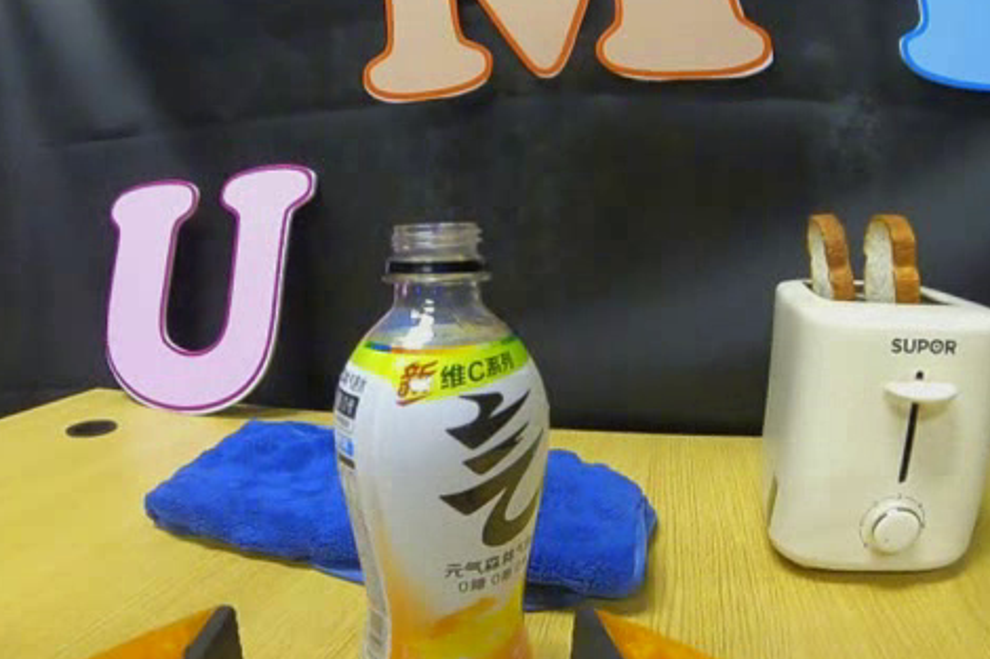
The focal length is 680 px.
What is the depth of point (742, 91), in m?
0.486
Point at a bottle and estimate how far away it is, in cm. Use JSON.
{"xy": [439, 411], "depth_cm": 16.5}
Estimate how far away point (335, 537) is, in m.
0.366
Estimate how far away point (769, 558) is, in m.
0.338
